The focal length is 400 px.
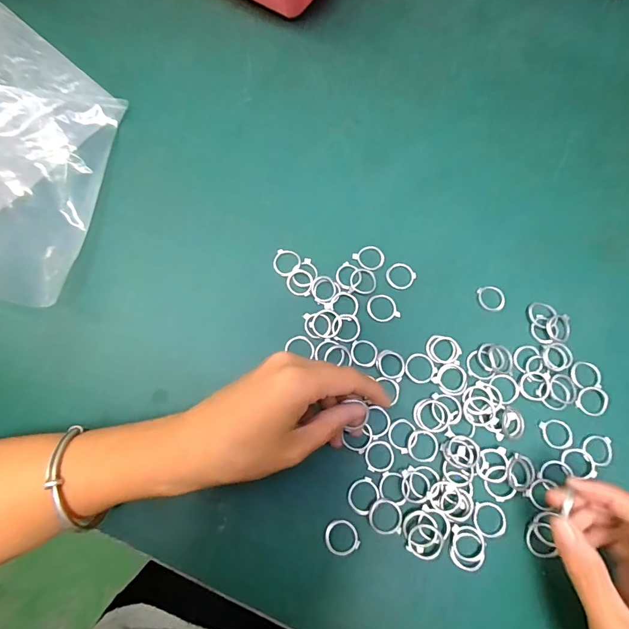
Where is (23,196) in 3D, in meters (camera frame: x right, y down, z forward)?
(-0.246, -0.099, 0.331)

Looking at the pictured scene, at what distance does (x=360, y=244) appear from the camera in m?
0.329

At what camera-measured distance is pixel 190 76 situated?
1.220 ft

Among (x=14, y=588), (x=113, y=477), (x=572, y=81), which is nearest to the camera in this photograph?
(x=113, y=477)

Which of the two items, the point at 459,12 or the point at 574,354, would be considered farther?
the point at 459,12

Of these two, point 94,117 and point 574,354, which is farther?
point 94,117

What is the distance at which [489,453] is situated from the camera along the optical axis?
285 millimetres

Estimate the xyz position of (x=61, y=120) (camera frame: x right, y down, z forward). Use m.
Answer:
(-0.218, -0.167, 0.337)

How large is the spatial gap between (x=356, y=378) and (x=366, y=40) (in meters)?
0.339

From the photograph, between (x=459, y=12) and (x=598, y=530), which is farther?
(x=459, y=12)

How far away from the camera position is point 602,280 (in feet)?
1.078

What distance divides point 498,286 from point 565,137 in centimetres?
16.4

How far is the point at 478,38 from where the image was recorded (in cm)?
38.7

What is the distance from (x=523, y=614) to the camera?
26.7cm

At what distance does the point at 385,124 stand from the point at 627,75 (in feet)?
0.793

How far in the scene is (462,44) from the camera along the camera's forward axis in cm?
38.5

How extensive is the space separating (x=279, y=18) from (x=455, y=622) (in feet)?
1.717

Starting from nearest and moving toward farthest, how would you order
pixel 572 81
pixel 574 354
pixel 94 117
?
1. pixel 574 354
2. pixel 94 117
3. pixel 572 81

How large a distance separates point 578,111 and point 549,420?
285 millimetres

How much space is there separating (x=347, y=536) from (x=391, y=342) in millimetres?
138

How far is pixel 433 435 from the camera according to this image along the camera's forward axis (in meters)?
0.288

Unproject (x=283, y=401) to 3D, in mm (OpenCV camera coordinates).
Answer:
(-17, 47, 213)

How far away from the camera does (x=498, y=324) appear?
12.36 inches
